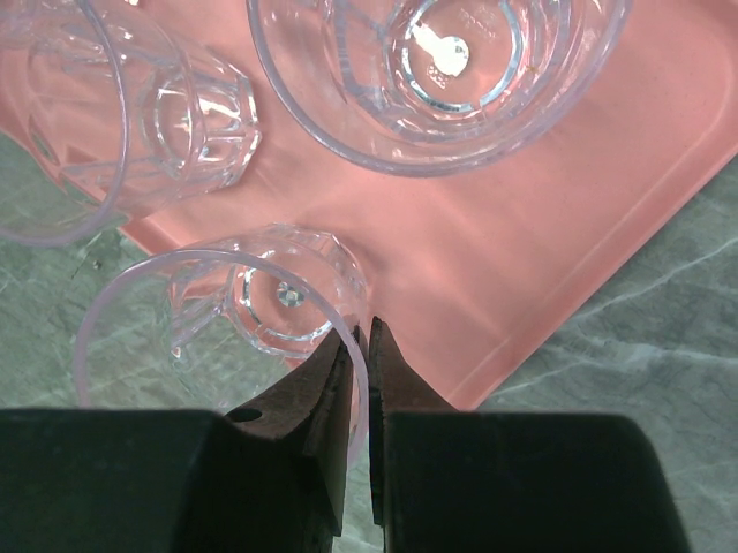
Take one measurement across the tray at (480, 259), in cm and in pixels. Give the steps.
True span ≈ 21.8 cm
Edges: (185, 203), (684, 203)
Apparent span = 684 − 185 = 499 px
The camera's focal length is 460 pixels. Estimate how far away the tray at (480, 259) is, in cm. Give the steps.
Distance = focal length × true span / apparent span = 460 × 21.8 / 499 = 20.1 cm
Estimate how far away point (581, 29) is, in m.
0.164
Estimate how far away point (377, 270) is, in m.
0.211
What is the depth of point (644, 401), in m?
0.199
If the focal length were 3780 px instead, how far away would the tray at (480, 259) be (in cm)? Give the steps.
Distance = focal length × true span / apparent span = 3780 × 21.8 / 499 = 165.1 cm
